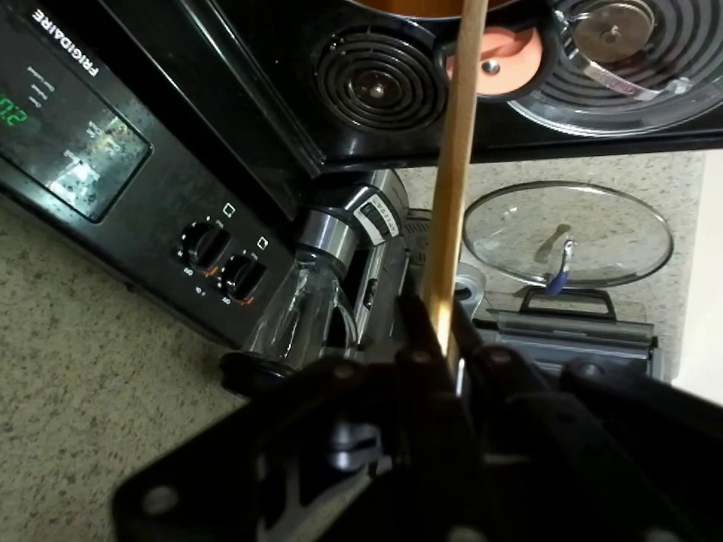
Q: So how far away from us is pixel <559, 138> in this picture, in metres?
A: 0.635 metres
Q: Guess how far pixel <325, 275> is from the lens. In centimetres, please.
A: 85.3 centimetres
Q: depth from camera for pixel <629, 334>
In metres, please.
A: 1.107 metres
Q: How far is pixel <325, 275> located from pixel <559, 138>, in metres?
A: 0.385 metres
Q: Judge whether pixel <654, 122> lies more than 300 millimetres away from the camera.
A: yes
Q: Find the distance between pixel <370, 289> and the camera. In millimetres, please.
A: 924 millimetres
